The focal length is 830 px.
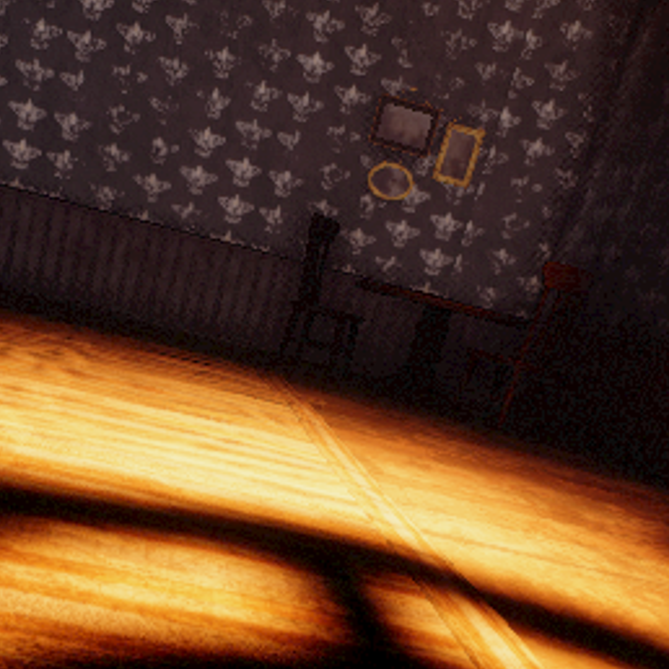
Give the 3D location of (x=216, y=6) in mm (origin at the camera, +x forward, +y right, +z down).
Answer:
(7970, -1099, -2771)

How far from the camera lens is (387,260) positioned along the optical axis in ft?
27.9

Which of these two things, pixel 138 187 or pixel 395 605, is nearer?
pixel 395 605

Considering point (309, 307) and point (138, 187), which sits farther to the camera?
point (138, 187)

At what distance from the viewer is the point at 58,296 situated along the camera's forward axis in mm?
7859

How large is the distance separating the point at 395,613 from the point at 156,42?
7.01m

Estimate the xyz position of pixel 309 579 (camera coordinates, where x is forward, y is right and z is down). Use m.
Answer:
(1.93, -0.06, 0.59)

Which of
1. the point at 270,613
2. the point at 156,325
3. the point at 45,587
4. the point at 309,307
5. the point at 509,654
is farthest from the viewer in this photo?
the point at 156,325

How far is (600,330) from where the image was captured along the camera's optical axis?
24.6ft

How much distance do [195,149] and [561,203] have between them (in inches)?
139

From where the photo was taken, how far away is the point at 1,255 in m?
7.72

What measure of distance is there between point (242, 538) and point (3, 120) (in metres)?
6.67

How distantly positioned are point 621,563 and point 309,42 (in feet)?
20.3

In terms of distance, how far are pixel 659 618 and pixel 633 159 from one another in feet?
19.5

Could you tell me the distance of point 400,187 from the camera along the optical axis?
843 cm

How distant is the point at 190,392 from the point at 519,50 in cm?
572

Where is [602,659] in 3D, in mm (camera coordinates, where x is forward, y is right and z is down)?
(2064, 667, 819)

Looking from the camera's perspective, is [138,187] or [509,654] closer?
[509,654]

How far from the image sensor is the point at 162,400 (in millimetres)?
3684

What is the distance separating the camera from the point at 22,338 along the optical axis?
14.6 ft

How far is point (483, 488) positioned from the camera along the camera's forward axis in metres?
3.93

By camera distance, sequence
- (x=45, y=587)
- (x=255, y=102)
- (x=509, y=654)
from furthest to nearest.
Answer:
(x=255, y=102)
(x=509, y=654)
(x=45, y=587)

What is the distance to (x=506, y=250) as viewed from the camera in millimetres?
8736
